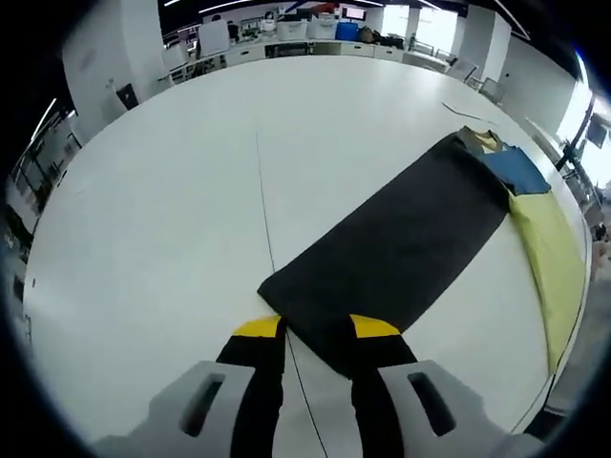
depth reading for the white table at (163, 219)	16.2 cm
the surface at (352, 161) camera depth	20.1 cm
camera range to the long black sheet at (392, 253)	14.5 cm
